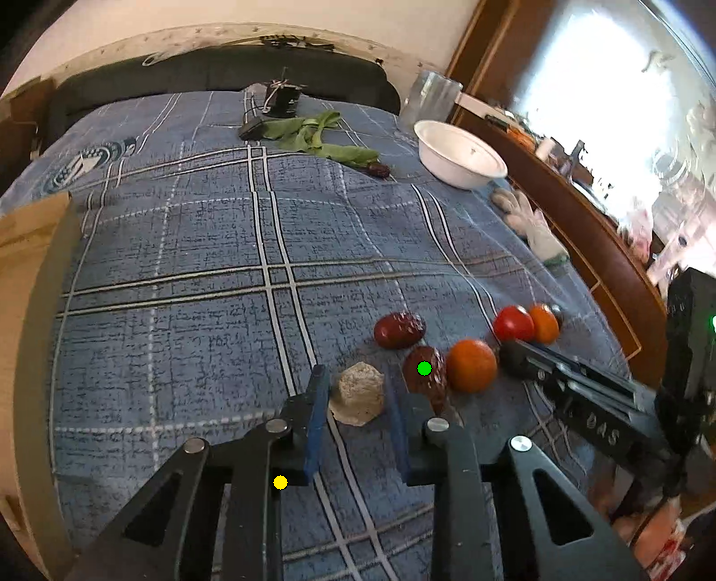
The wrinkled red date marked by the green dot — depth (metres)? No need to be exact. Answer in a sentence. The wrinkled red date marked by the green dot is at a depth of 0.13 m.
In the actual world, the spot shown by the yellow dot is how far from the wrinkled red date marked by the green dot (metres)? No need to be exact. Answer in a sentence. As the crow flies, the spot shown by the yellow dot to the wrinkled red date marked by the green dot is 0.09 m.
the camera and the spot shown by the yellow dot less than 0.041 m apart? No
